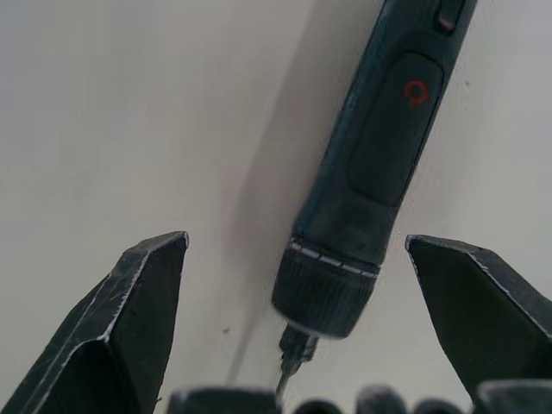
Of the two, the spot at x=133, y=287 and the spot at x=223, y=187, the one nearest the camera is the spot at x=133, y=287.
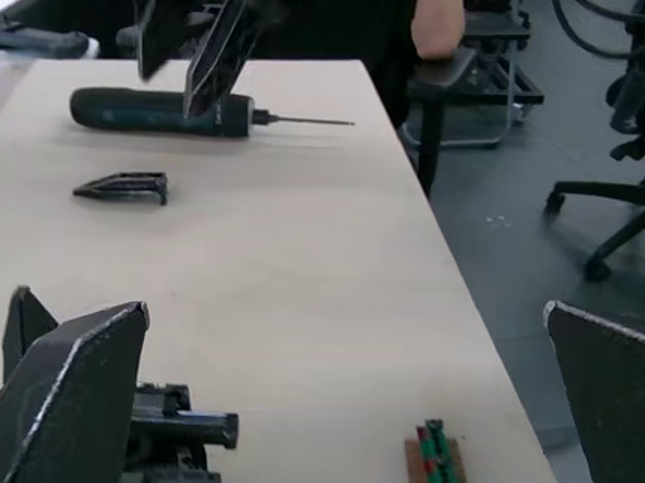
Of the two, the spot at x=234, y=29 and the spot at x=396, y=182, the one nearest the camera is the spot at x=234, y=29.
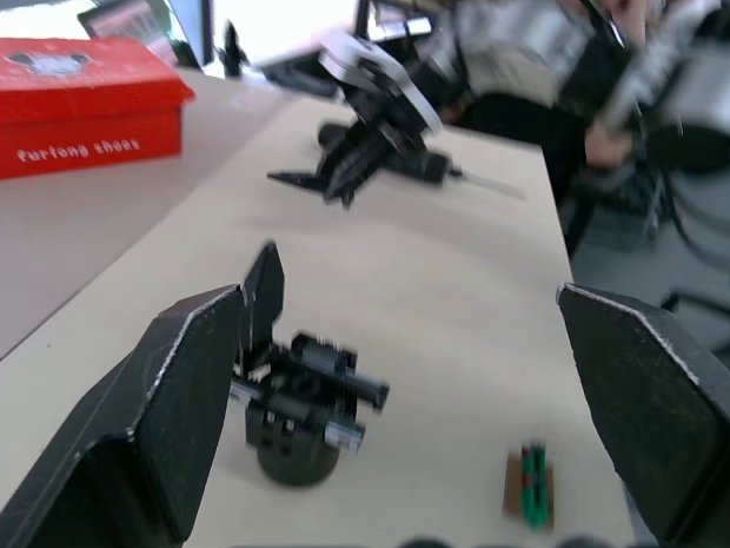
Of the two, the spot at x=170, y=356 and the spot at x=302, y=475, the one nearest the camera is the spot at x=170, y=356.
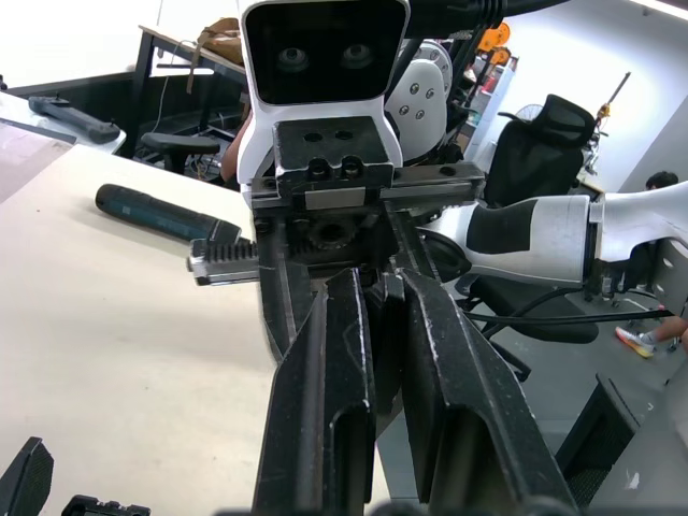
Of the two, the spot at x=285, y=390 and the spot at x=278, y=197, the one nearest the camera is the spot at x=285, y=390.
